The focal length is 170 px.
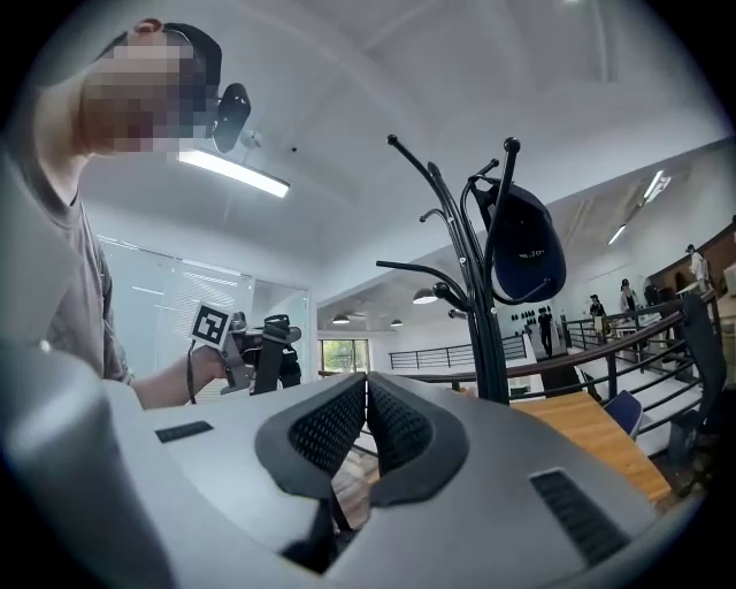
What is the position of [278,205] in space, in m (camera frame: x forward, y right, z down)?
(2.448, -1.428, -1.383)

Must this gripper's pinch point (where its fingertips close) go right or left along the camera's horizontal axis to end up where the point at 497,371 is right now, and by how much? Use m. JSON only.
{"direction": "right", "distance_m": 0.206}

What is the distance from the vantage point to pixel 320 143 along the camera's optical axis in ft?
5.881

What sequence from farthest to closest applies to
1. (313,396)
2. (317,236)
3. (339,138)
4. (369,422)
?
(317,236)
(339,138)
(369,422)
(313,396)

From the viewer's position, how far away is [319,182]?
2.298m

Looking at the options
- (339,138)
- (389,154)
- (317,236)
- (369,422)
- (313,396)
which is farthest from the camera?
(317,236)

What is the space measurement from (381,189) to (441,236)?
1.380m

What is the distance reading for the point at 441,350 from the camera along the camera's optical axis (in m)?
5.541

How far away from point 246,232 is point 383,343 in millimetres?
5548

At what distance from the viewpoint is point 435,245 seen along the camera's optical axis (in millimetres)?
1623

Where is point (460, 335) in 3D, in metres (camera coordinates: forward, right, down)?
(5.190, 3.017, 1.430)

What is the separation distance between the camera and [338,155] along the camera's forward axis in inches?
78.55

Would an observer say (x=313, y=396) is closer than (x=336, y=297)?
Yes

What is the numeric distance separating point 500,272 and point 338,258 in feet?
8.734

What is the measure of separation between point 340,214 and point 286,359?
3.002 metres

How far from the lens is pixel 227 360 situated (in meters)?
0.238

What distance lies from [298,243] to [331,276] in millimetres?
923

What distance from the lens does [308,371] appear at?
251.5 cm

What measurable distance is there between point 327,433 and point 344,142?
2.678 m

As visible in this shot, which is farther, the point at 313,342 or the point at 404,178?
the point at 313,342

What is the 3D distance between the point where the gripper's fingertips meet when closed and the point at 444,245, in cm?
169.7

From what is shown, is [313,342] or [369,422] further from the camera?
[313,342]

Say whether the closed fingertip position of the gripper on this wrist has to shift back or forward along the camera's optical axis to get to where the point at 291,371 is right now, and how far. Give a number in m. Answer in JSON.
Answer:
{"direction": "forward", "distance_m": 0.215}

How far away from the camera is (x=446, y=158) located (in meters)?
1.647

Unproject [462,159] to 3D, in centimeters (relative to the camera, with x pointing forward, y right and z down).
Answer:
(150.6, 104.7, -146.0)

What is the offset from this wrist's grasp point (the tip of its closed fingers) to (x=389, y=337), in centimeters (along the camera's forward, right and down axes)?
(627.3, 80.8, 168.3)

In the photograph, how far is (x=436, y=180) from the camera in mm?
332
